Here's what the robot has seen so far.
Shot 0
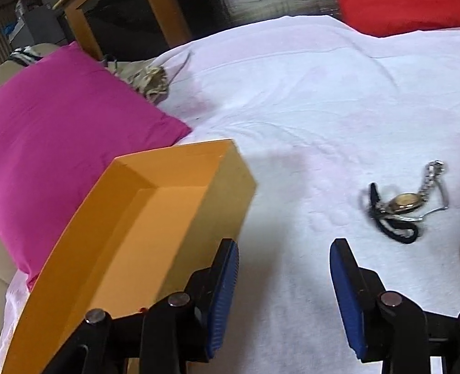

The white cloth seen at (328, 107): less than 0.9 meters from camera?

Yes

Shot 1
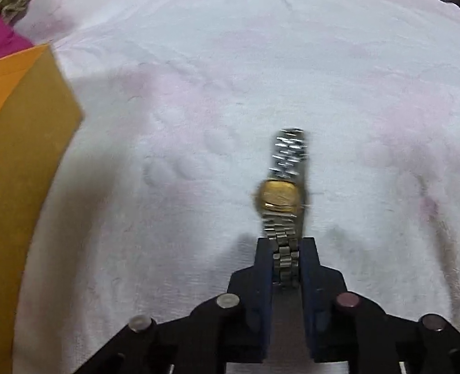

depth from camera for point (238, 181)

The camera is 0.151 meters from point (238, 181).

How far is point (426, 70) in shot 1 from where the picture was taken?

0.194 meters.

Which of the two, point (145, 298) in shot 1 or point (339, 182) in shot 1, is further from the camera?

Point (339, 182) in shot 1 lies farther out.

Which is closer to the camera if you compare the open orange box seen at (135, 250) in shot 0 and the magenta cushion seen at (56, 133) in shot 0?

the open orange box

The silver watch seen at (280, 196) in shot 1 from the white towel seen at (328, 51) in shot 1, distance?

Close to 0.153 meters.

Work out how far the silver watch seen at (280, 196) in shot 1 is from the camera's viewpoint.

The camera is 0.136 meters from the silver watch seen at (280, 196) in shot 1.

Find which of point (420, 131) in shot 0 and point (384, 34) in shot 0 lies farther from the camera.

Point (384, 34) in shot 0 is farther.

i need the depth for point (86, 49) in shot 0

Looks like 0.856 meters.

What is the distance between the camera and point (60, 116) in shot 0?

Somewhere near 0.386 meters.

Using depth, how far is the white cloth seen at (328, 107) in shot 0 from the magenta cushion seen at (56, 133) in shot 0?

Roughly 0.406 meters.

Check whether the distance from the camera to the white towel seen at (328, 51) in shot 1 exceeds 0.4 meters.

No

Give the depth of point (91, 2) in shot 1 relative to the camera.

Around 0.328 meters.

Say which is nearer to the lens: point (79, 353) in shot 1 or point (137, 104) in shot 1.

Going with point (79, 353) in shot 1.

